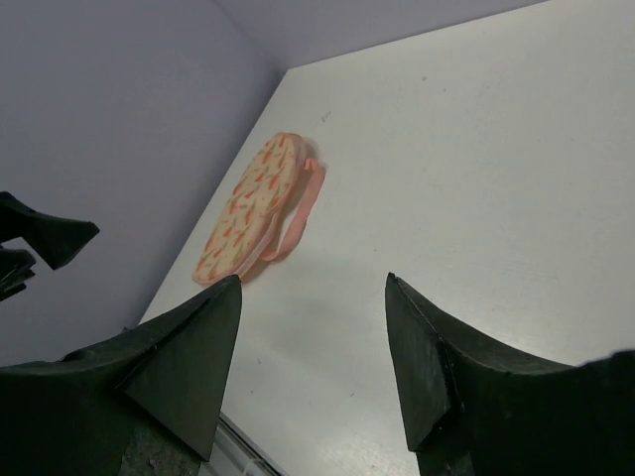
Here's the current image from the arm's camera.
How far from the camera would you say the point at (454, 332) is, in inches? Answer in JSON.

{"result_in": 3.5}

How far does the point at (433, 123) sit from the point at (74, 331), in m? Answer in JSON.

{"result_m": 0.769}

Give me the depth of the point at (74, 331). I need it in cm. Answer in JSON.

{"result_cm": 76.7}

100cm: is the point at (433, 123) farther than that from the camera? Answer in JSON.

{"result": false}

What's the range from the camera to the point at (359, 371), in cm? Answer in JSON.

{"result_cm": 43.7}

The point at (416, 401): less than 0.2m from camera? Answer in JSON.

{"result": true}

